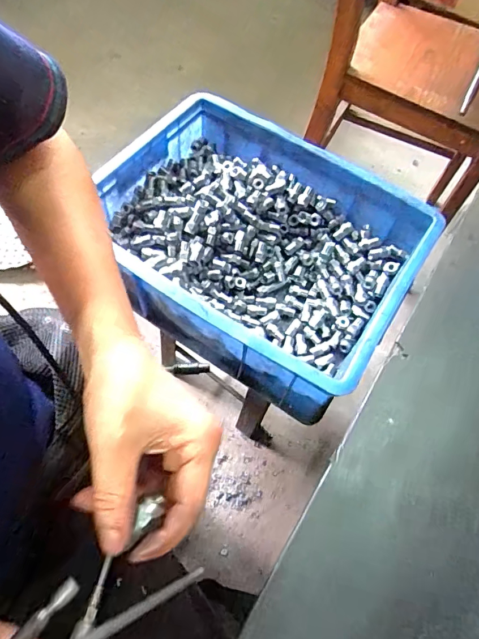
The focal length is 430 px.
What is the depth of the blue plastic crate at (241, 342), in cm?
57.9
